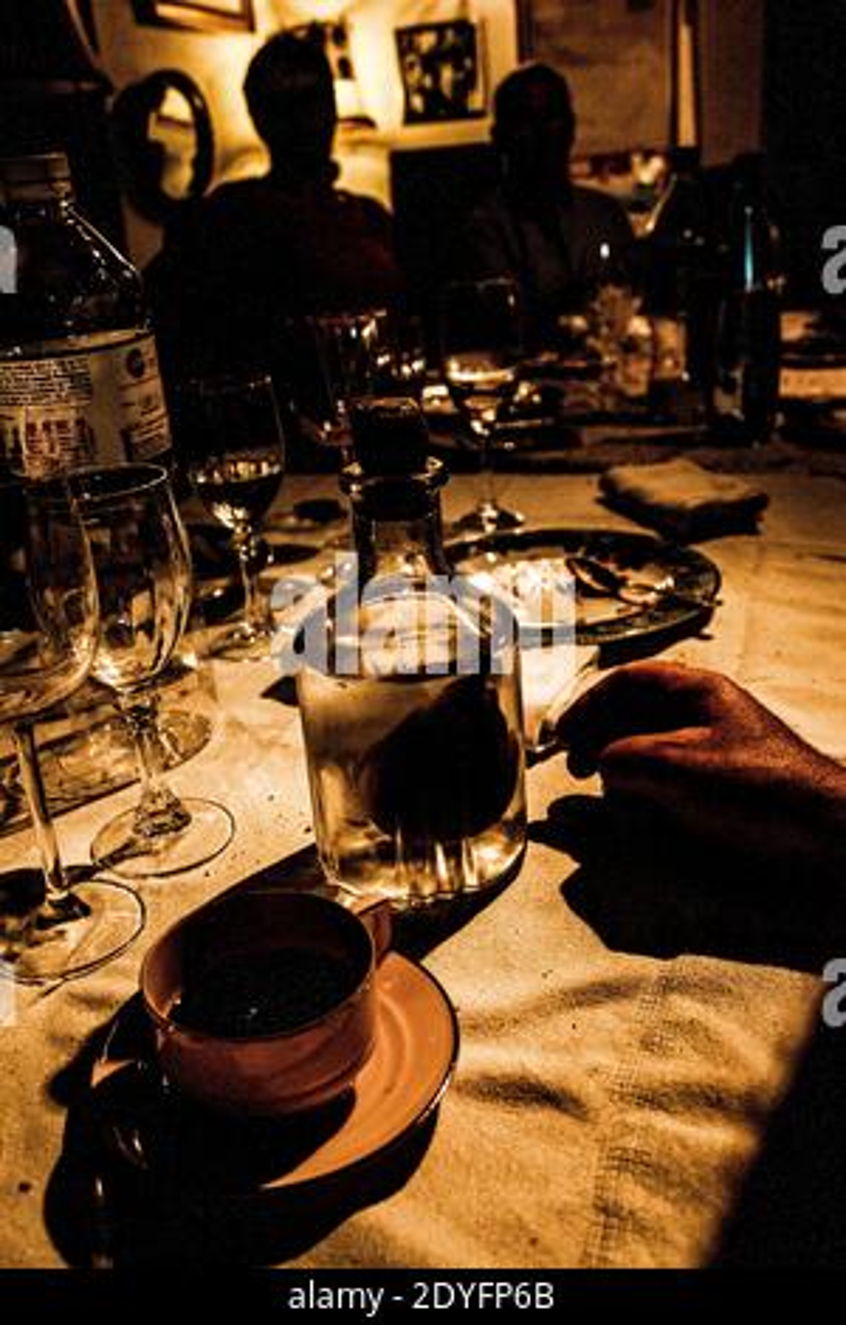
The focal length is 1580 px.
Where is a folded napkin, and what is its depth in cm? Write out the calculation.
Position in the image: (683, 500)
Opposite edges: (602, 486), (759, 511)
Size in the image = √((759 - 602)² + (511 - 486)²) = 159 px
Actual size ≈ 11.5 cm
Distance = focal length × actual size / size in the image = 1580 × 11.5 / 159 = 114.3 cm
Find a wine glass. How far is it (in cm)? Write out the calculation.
Position in the image: (142, 658)
Opposite edges: (125, 466), (164, 872)
Size in the image = √((164 - 125)² + (872 - 466)²) = 408 px
Actual size ≈ 18.8 cm
Distance = focal length × actual size / size in the image = 1580 × 18.8 / 408 = 72.8 cm
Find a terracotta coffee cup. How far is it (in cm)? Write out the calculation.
Position in the image: (266, 999)
Opposite edges: (159, 1055), (390, 931)
Size in the image = √((390 - 159)² + (1055 - 931)²) = 262 px
Actual size ≈ 9.6 cm
Distance = focal length × actual size / size in the image = 1580 × 9.6 / 262 = 57.9 cm
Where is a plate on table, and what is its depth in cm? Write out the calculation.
Position in the image: (280, 1140)
Opposite edges: (105, 1140), (455, 1061)
Size in the image = √((455 - 105)² + (1140 - 1061)²) = 359 px
Actual size ≈ 12.9 cm
Distance = focal length × actual size / size in the image = 1580 × 12.9 / 359 = 56.8 cm
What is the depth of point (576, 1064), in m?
0.607
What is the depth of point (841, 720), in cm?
82.6
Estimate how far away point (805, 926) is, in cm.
65.7
